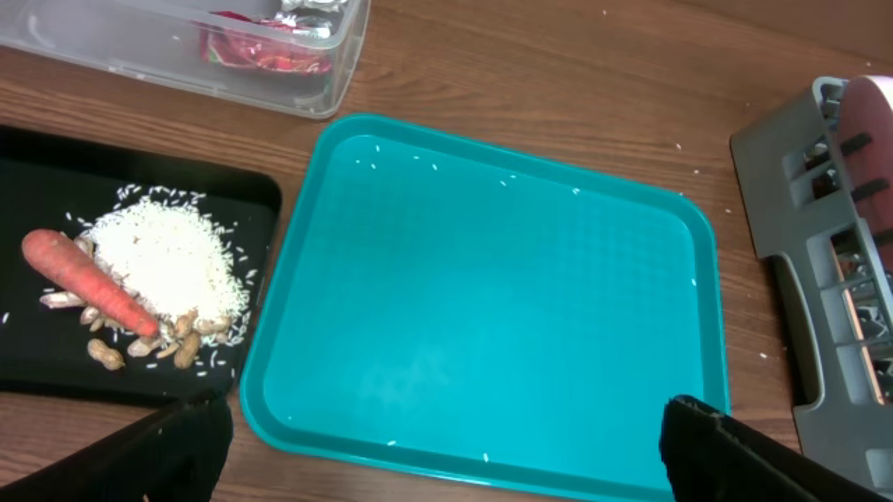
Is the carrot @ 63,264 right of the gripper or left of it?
Left.
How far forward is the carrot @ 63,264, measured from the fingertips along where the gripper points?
20.8 centimetres.
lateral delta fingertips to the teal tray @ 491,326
Right by 3.9 centimetres.
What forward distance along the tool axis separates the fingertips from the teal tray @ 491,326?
25.8 centimetres.
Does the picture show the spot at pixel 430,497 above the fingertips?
No.
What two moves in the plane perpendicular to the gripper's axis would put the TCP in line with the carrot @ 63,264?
Left by 27.0 centimetres / down by 7.4 centimetres.
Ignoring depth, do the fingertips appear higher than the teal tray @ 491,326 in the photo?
No.
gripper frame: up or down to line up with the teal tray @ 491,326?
Down.
